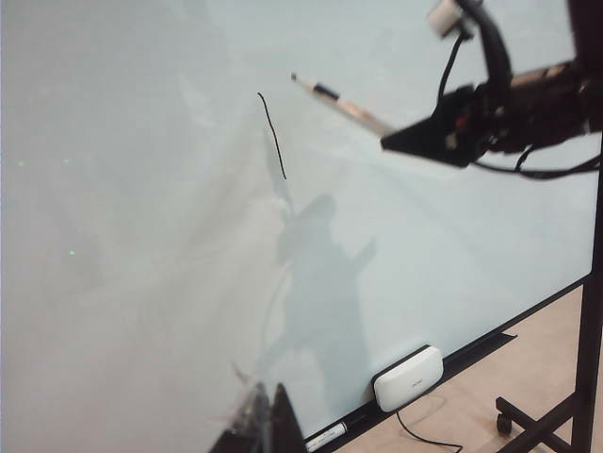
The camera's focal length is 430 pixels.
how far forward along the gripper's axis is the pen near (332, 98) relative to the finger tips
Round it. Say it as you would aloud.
Thirty-five centimetres

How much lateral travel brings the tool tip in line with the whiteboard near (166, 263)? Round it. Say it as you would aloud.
Left: fifteen centimetres

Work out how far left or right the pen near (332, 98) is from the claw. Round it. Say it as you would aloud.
Right: three centimetres

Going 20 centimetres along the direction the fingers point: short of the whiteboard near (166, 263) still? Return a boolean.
True

